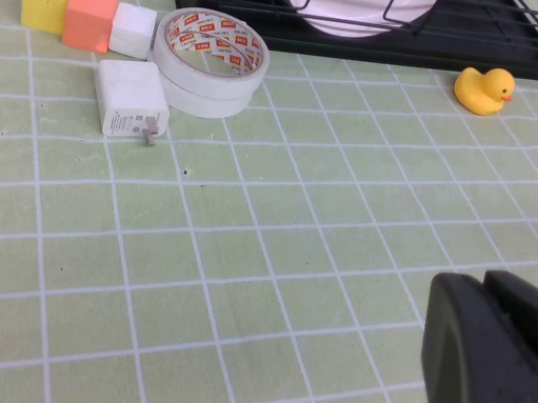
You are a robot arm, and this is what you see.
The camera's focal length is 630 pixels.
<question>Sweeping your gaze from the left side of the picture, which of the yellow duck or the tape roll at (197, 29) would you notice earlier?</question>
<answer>the tape roll</answer>
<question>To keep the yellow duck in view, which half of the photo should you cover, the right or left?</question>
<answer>left</answer>
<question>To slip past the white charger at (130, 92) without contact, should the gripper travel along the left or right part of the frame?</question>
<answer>right</answer>
